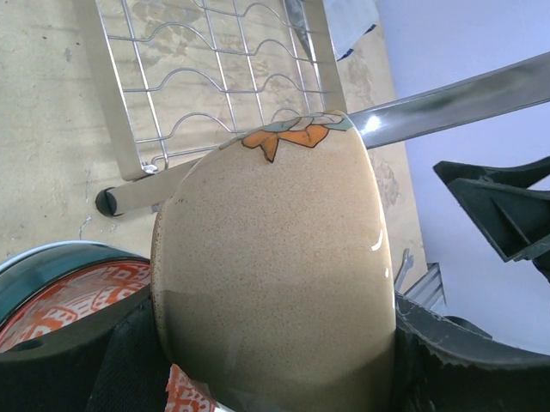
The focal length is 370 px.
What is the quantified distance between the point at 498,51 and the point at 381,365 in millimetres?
742

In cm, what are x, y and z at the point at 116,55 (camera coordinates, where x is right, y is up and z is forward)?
(-13.4, 12.7, 31.7)

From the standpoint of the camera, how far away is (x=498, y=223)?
0.309 metres

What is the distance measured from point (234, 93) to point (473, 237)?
0.580 metres

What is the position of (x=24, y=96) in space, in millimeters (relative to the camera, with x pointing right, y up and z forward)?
(-175, 76, 264)

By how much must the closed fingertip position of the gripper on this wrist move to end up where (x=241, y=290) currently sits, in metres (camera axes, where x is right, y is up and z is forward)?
(-0.007, 0.006, -0.058)

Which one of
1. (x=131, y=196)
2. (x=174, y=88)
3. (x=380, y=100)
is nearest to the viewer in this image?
(x=131, y=196)

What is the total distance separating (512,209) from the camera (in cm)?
30.3

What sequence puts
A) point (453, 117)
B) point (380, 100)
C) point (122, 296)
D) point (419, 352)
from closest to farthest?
point (419, 352), point (453, 117), point (122, 296), point (380, 100)

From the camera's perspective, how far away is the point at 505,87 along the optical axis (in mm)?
157

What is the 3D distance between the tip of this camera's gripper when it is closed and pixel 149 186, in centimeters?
13.7

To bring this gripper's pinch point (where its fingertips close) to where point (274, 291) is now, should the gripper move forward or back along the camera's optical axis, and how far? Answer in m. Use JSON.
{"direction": "back", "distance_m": 0.060}

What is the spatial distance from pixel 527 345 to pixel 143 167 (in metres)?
0.801

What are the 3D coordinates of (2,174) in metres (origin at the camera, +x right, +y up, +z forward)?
(-0.179, 0.021, 0.248)

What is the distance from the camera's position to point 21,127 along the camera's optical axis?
10.24 inches

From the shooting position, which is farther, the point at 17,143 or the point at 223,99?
the point at 223,99

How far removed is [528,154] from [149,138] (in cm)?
64.6

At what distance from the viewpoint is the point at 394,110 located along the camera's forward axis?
182 millimetres

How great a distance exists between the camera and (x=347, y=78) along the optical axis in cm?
61.1

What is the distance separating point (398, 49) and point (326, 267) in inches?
31.08

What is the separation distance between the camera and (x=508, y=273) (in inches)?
27.72

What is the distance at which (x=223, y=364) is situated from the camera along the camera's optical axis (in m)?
0.092

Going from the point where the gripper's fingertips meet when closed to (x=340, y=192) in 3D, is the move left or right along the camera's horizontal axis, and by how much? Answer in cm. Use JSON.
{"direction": "right", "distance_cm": 1.8}

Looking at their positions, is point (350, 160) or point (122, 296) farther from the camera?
point (122, 296)

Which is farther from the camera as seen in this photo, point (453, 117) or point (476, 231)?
point (476, 231)

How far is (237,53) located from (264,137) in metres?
0.355

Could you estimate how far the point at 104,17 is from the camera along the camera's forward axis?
0.313 meters
